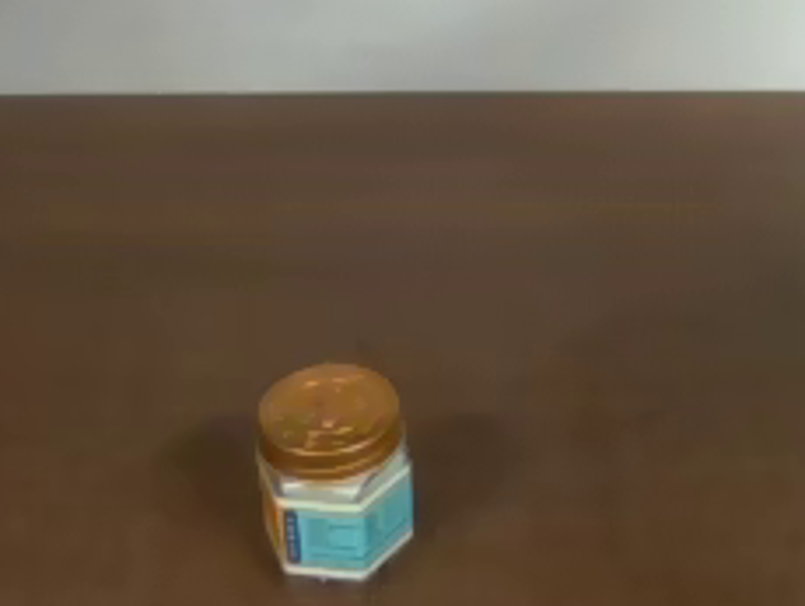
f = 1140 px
<question>The jar at (330,411) width?</question>
<answer>4.1 cm</answer>
<question>Guess how far the jar at (330,411) is from the lens.</question>
<answer>30.9 cm</answer>
<question>Quick question, how long is the jar at (330,411)?</question>
<answer>6.0 cm</answer>
